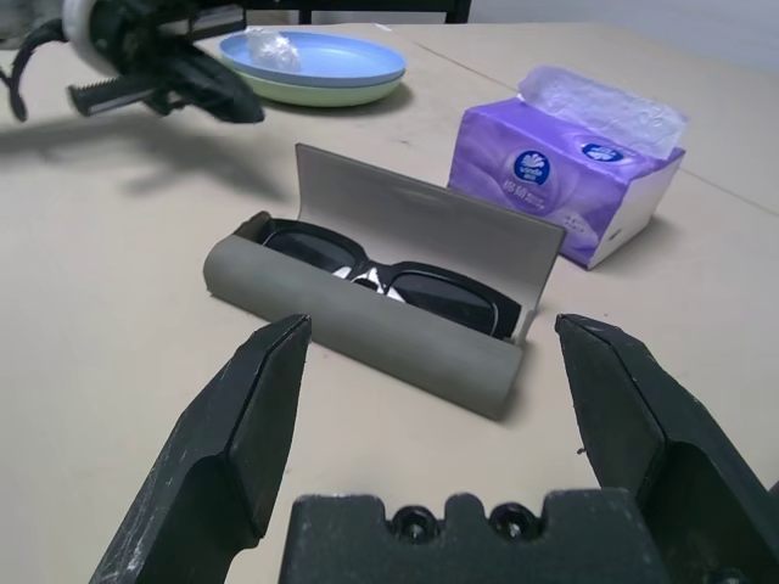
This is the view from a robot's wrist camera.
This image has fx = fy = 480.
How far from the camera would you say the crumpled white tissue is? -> Depth: 44.1 cm.
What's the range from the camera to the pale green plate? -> Approximately 43.5 cm.
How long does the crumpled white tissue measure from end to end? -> That's around 4.7 cm.
